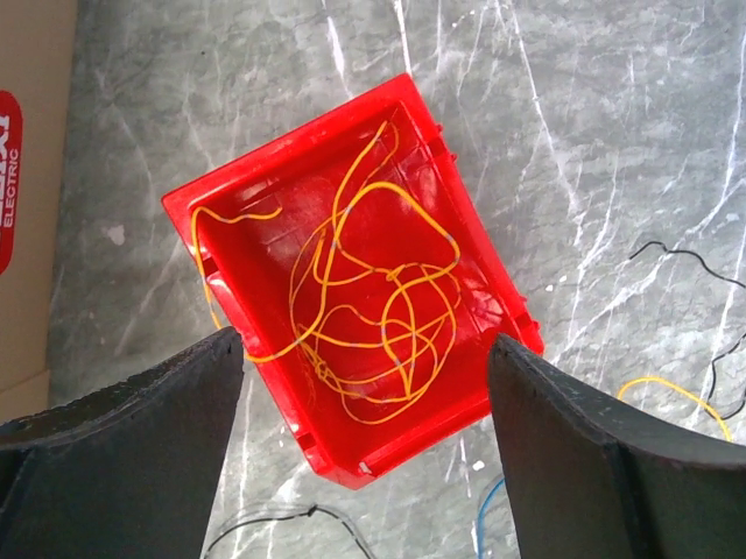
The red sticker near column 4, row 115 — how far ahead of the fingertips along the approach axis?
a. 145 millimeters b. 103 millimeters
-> b
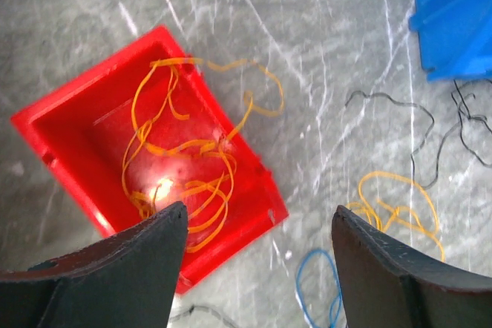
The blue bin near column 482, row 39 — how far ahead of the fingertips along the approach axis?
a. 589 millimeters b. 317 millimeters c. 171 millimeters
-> c
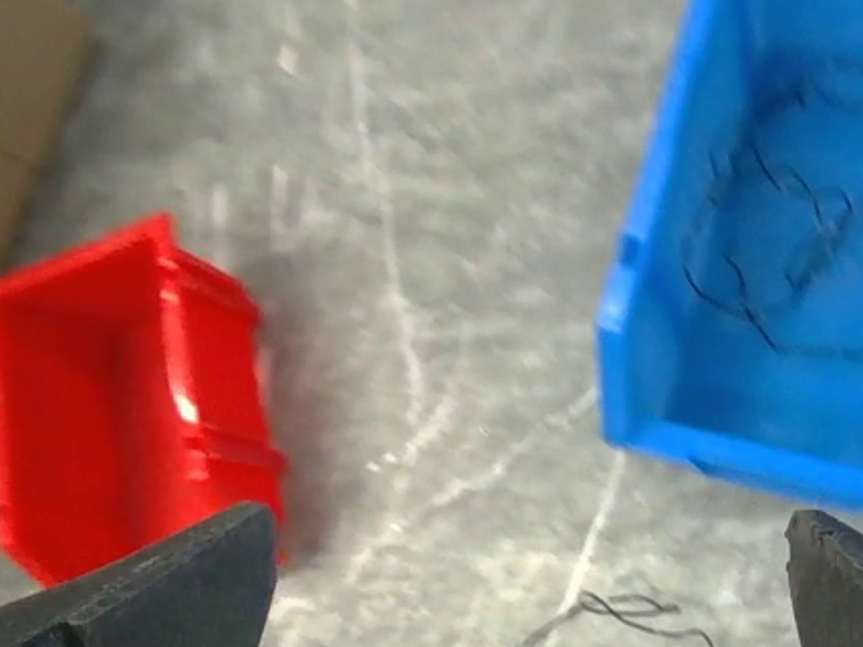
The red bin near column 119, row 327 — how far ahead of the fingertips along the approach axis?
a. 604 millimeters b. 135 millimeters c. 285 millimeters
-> c
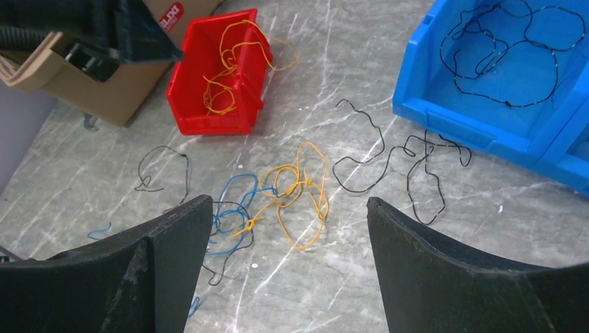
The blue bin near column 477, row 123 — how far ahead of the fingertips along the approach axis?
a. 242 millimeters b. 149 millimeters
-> b
